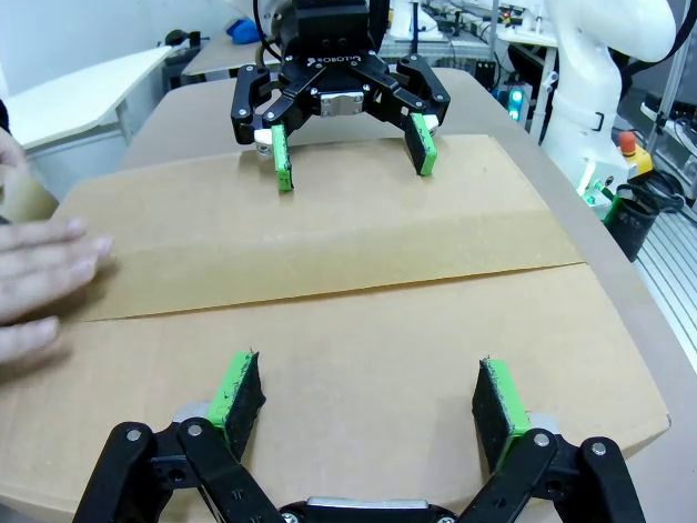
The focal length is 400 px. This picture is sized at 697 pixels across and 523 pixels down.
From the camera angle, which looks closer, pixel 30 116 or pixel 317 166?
pixel 317 166

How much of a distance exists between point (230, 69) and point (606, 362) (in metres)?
1.496

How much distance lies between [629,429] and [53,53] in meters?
2.340

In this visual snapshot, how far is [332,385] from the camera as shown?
5.63 inches

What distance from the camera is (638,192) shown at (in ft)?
1.755

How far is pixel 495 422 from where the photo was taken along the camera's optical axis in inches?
4.34

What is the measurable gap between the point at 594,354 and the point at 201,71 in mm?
1486

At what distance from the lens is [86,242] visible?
0.615ft

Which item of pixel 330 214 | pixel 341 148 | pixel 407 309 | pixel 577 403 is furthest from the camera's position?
pixel 341 148

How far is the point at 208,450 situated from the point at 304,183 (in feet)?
0.619

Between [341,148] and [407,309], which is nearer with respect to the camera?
[407,309]

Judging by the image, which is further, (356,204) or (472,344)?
(356,204)

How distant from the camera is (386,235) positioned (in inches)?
8.31

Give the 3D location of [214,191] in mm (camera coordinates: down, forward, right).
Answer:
(-44, 242, -84)

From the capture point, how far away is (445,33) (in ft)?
4.792

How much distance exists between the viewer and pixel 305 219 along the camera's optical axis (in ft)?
0.728

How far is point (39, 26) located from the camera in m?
1.256

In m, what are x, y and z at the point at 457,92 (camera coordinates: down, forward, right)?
(-0.288, 0.631, 0.186)

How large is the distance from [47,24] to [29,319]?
2111 millimetres

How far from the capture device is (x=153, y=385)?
14.3 cm

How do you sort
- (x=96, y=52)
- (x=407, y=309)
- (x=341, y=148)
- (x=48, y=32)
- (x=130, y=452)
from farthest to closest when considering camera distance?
(x=96, y=52) → (x=48, y=32) → (x=341, y=148) → (x=407, y=309) → (x=130, y=452)

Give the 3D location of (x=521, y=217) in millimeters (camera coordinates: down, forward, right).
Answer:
(-26, 217, 99)

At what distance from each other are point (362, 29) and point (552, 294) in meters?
0.214
